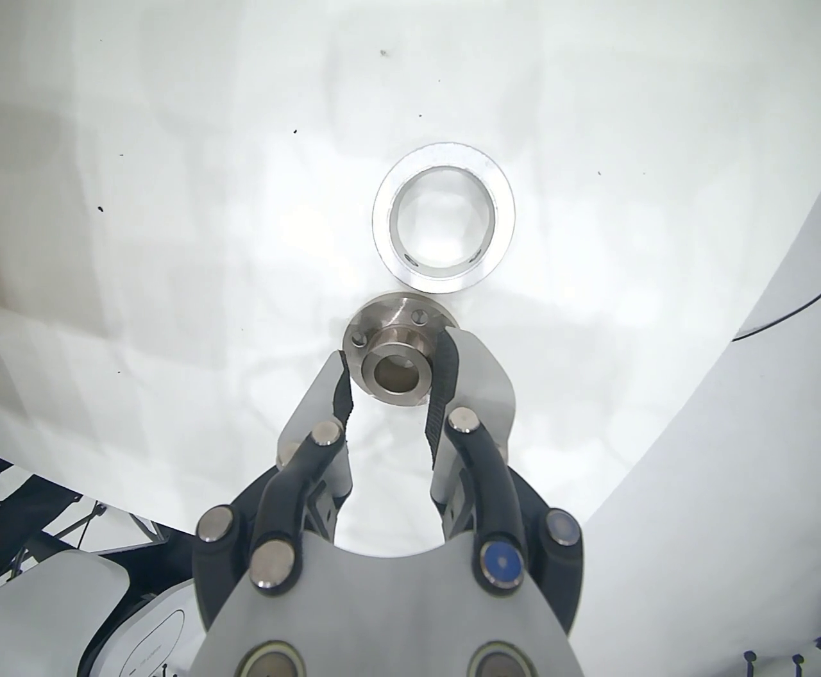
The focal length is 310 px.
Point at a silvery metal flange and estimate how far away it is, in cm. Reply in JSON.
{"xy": [437, 156], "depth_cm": 10.0}
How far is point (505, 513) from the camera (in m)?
0.064
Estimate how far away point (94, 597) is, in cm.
39.1
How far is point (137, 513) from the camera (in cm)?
27.2
